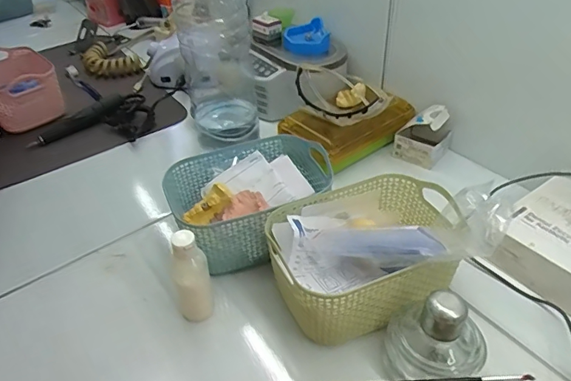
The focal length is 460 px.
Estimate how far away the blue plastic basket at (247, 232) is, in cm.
51.2
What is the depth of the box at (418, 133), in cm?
60.3
